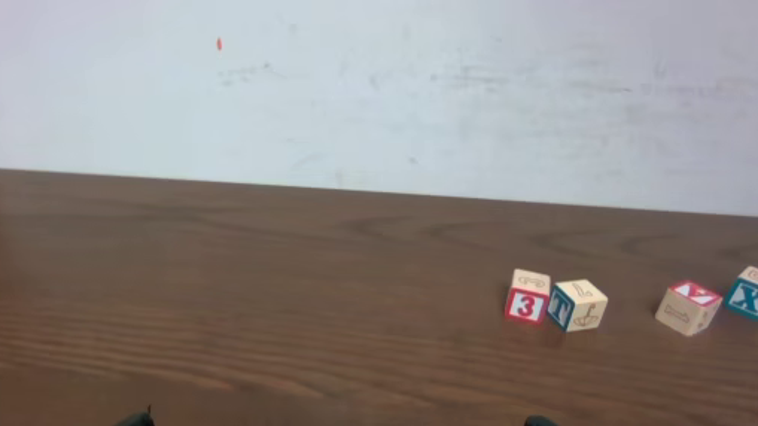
**If the ball-marked block at (524, 310) is to end up where the bug-marked block at (690, 303) is now, must it go right or left in the camera view? Return JSON.**
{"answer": "right"}

**From the camera's perspective, is 'to the left of the ball-marked block at (524, 310)' a wrong description of where the bug-marked block at (690, 303) is? Return JSON.**
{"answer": "yes"}

